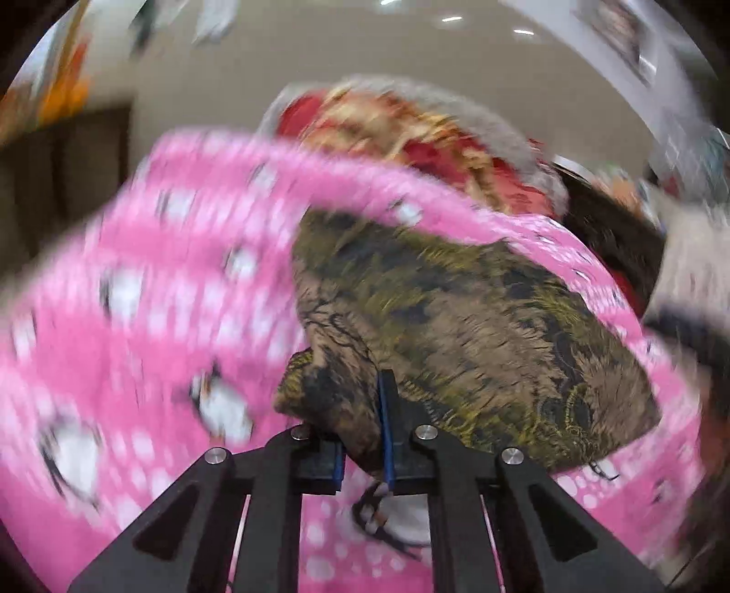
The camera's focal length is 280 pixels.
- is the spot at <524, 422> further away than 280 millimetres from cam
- No
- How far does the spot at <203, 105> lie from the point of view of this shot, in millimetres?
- Approximately 936 millimetres
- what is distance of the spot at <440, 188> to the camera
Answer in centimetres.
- Approximately 50.8 centimetres
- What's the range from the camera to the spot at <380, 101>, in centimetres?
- Approximately 66.9 centimetres
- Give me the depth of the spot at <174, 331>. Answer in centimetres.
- Approximately 15.9 centimetres
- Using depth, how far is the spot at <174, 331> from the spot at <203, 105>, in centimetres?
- Approximately 142.6 centimetres
